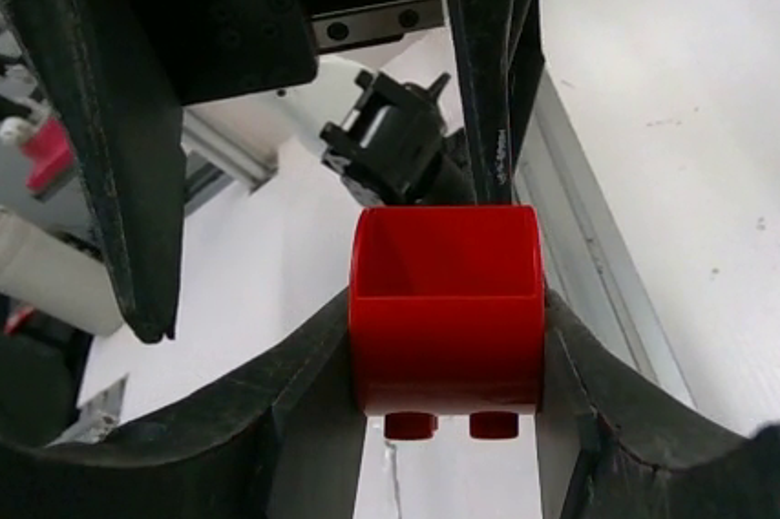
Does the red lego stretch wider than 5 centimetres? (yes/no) No
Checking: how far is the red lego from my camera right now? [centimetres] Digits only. 11.8
